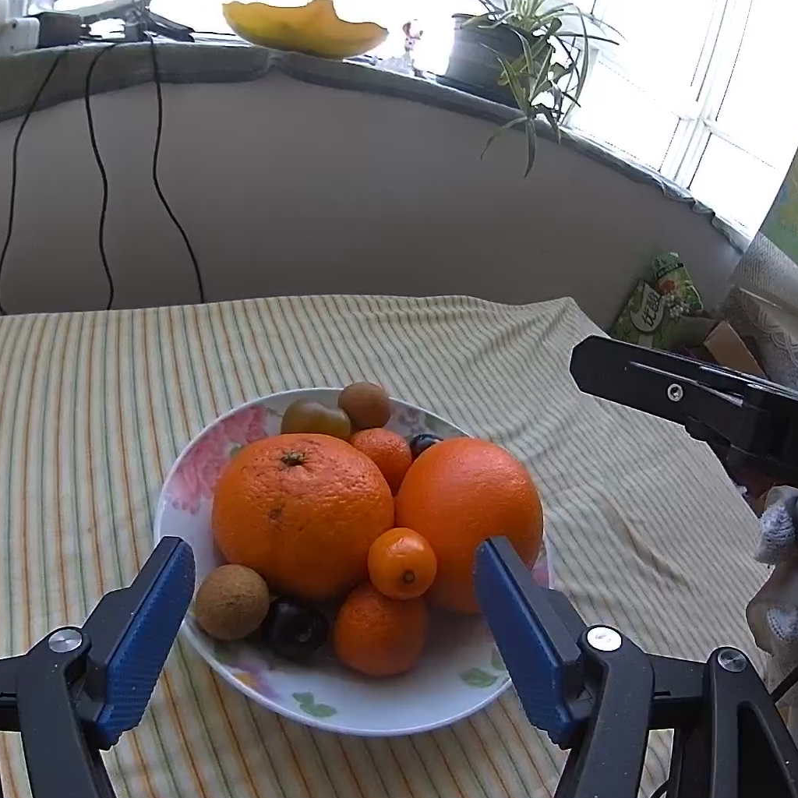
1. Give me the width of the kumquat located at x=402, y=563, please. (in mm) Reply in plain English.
24 mm or so.
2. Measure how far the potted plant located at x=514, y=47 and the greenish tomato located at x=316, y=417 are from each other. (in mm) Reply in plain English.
My estimate is 482 mm.
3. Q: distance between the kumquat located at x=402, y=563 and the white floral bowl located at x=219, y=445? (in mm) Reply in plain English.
approx 109 mm
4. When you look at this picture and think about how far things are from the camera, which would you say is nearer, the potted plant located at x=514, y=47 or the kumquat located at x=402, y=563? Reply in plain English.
Closer: the kumquat
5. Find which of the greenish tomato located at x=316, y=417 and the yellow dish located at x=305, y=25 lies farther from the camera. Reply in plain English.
Looks like the yellow dish.
